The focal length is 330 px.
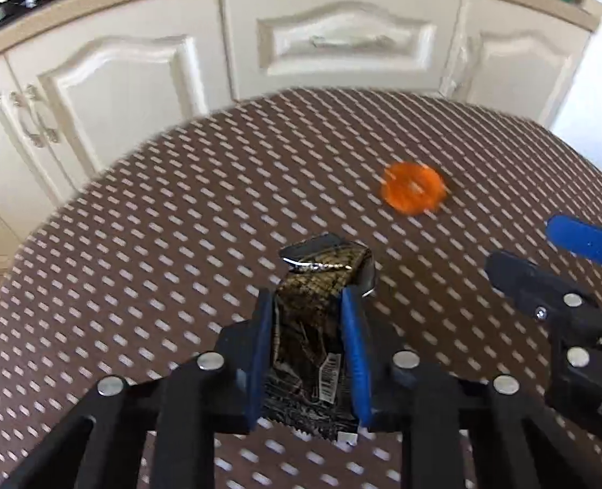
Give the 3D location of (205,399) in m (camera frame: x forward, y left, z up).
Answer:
(0.066, 0.021, -0.034)

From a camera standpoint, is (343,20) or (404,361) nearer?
(404,361)

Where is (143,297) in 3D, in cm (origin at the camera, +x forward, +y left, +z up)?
(15.1, 7.7, -2.7)

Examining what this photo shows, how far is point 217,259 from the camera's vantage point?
164 millimetres

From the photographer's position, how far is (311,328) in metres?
0.115

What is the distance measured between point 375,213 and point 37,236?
0.216 meters

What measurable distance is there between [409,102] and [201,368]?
0.245 metres

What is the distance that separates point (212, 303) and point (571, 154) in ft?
0.979

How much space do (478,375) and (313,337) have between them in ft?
0.272

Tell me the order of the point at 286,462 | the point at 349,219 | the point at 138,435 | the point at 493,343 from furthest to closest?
the point at 349,219, the point at 493,343, the point at 286,462, the point at 138,435

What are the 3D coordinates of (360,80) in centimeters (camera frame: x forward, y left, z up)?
(52.7, -10.4, 28.5)

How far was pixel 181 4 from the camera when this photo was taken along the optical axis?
362mm

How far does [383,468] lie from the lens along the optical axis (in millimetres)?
109

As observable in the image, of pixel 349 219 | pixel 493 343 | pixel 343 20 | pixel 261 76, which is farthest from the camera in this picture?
pixel 261 76

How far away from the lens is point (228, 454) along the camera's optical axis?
11.4cm

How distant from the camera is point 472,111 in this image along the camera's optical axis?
0.779 feet

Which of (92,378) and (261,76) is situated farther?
(261,76)

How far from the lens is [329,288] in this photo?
0.121m

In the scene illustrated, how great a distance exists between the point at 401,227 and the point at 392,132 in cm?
8.1

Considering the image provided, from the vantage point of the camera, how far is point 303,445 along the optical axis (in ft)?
0.379

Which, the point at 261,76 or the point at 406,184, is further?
the point at 261,76

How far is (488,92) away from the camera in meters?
0.568

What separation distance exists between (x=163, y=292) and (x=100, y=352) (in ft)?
0.147
